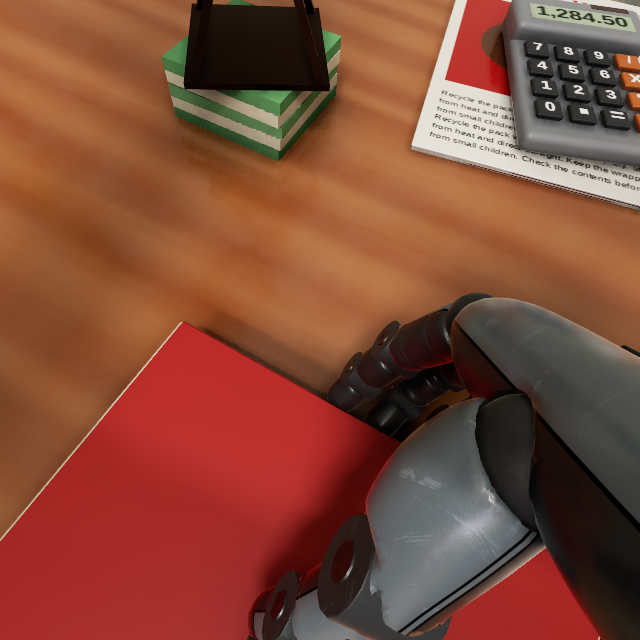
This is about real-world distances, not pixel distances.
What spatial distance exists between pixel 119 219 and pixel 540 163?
0.966ft

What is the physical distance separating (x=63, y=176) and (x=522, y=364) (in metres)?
0.310

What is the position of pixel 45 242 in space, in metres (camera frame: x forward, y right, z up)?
(0.267, -0.164, 0.046)

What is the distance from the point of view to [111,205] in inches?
11.17

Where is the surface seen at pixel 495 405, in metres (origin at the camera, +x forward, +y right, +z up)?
(0.085, 0.034, -0.016)

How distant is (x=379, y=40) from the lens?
395 millimetres

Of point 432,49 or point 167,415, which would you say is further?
point 432,49

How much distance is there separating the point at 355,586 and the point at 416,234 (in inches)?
9.20

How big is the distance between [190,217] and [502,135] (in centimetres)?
23.9

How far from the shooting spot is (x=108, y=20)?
38.1cm

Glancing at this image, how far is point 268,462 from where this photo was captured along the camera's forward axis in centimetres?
18.4

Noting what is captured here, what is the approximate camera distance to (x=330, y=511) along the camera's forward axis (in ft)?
0.579

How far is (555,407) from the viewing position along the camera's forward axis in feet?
0.240

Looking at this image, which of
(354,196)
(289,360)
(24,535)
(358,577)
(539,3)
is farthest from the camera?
(539,3)

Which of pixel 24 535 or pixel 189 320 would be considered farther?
pixel 189 320

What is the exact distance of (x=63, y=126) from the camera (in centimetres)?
31.5

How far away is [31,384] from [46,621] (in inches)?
4.46

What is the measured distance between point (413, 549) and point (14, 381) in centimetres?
22.3

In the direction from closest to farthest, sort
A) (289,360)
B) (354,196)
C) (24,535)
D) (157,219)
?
(24,535) < (289,360) < (157,219) < (354,196)

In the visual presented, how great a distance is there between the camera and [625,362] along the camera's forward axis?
0.076 m

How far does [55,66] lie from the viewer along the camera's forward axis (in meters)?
0.346

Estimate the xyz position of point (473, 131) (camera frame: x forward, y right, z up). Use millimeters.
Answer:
(336, 116, 143)

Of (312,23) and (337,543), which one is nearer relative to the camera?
(337,543)
